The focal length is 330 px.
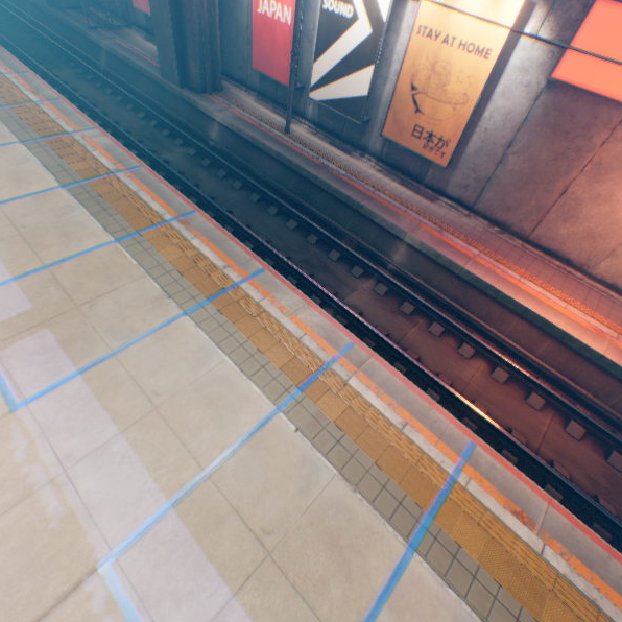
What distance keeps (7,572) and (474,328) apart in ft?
36.3

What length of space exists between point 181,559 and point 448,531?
4103 millimetres

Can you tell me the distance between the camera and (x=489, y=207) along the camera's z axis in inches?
438

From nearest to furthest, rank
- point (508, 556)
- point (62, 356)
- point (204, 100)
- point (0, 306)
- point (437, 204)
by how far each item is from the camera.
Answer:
point (508, 556) → point (62, 356) → point (0, 306) → point (437, 204) → point (204, 100)

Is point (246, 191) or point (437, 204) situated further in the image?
point (246, 191)

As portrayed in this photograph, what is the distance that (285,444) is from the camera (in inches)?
233

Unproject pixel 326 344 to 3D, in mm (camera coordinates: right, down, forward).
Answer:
(335, 747, 7425)

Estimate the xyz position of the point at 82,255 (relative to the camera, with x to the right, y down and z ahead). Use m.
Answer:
(-5.47, -1.34, 7.99)

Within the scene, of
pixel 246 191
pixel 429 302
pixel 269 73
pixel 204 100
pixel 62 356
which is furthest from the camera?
pixel 204 100

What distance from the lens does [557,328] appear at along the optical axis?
889 cm

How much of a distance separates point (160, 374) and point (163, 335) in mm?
899

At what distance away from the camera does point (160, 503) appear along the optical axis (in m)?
5.10

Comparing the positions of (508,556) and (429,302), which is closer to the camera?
(508,556)

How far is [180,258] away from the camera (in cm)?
842

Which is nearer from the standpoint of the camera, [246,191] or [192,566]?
[192,566]

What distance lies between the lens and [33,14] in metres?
21.6

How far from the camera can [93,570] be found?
4522mm

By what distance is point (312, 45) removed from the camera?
12.6 m

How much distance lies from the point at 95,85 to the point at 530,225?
21.2 meters

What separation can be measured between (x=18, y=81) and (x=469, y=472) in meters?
20.3

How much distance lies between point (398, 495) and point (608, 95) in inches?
403

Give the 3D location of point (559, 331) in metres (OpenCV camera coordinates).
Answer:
(6.62, 0.53, 8.89)

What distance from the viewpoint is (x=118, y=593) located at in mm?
4416
